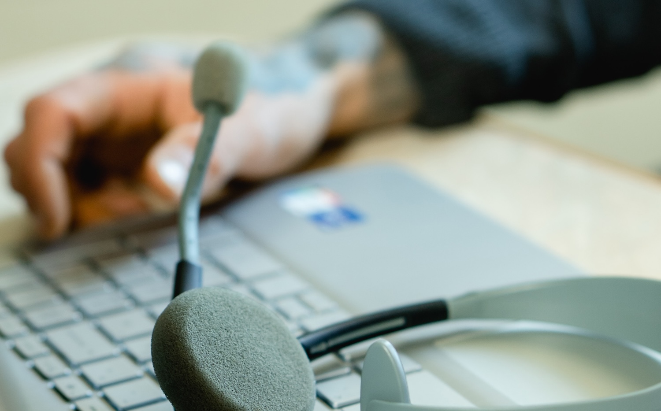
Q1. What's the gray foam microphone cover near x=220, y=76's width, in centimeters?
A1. Around 2.1 cm across.

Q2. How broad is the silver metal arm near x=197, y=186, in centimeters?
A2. Close to 0.6 cm.

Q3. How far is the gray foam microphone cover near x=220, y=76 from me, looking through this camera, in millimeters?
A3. The depth is 406 mm.

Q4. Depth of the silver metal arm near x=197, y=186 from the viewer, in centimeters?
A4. Estimated at 41.4 cm.

